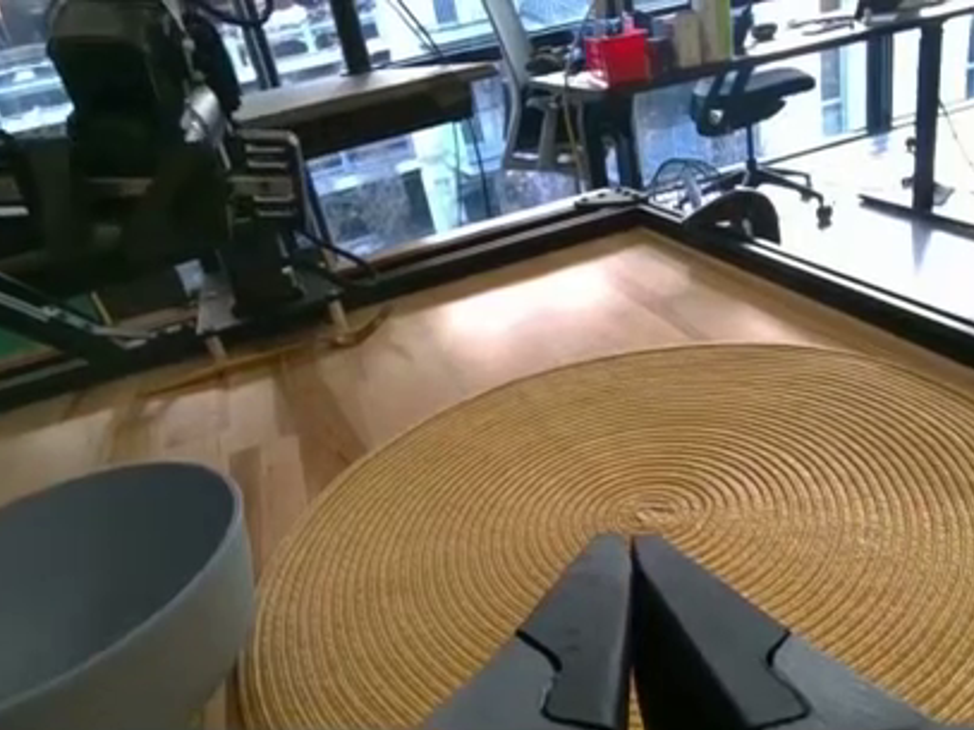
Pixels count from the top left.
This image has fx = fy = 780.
### Work out how the tool tip must move in its own frame to touch the bowl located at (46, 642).
left by 215 mm / down by 129 mm / forward by 161 mm

### Tell me how far into the scene the round woven placemat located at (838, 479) sits, measured from the camera.
about 361 mm

### Is the round woven placemat on the left or right of the gripper as seen in the photo?
right

